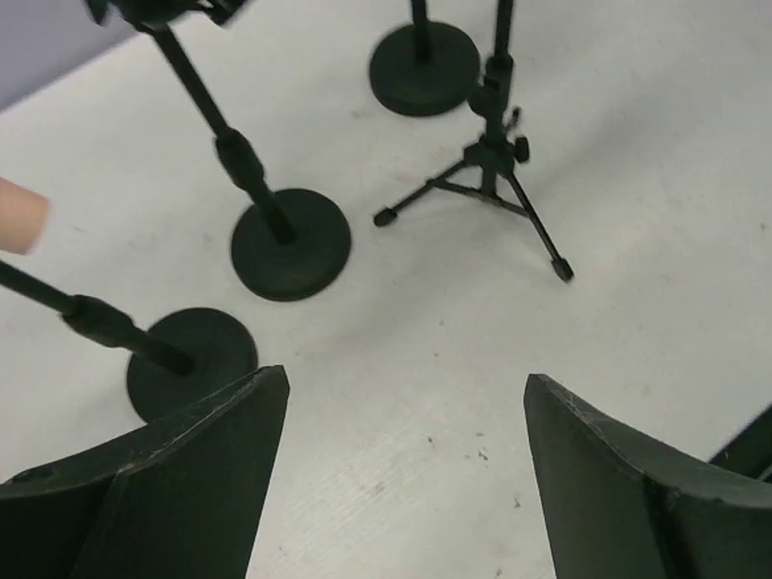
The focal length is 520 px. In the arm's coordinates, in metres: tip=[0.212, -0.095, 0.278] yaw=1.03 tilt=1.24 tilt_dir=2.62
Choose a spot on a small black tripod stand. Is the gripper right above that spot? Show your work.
Small black tripod stand: at (495, 152)
Where the gripper would land: (437, 467)
Offset right in the image ≈ 0.047 m
Offset up in the image ≈ 0.223 m
Image right, in the arm's axes = (cos(yaw), sin(yaw)) = (cos(1.03), sin(1.03)) = (0.515, 0.857)
Image up, in the arm's axes = (-sin(yaw), cos(yaw)) = (-0.857, 0.515)
Move = offset right × image right + offset up × image up = 0.047 × (0.515, 0.857) + 0.223 × (-0.857, 0.515) = (-0.167, 0.155) m
Goal = tip + move = (0.212, -0.095) + (-0.167, 0.155) = (0.045, 0.060) m
Distance to move = √((-0.167)² + 0.155²) = 0.228 m
Lined up (within 0.02 m)? 0.228 ≥ 0.02, so no
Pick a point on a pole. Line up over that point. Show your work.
Pole: at (93, 317)
Where the gripper would land: (437, 467)
Offset right in the image ≈ -0.200 m
Offset up in the image ≈ 0.072 m
Image right, in the arm's axes = (cos(yaw), sin(yaw)) = (cos(1.03), sin(1.03)) = (0.515, 0.857)
Image up, in the arm's axes = (-sin(yaw), cos(yaw)) = (-0.857, 0.515)
Move = offset right × image right + offset up × image up = -0.200 × (0.515, 0.857) + 0.072 × (-0.857, 0.515) = (-0.165, -0.134) m
Goal = tip + move = (0.212, -0.095) + (-0.165, -0.134) = (0.047, -0.229) m
Distance to move = √((-0.165)² + (-0.134)²) = 0.213 m
Already lined up (within 0.02 m)? 0.213 ≥ 0.02, so no
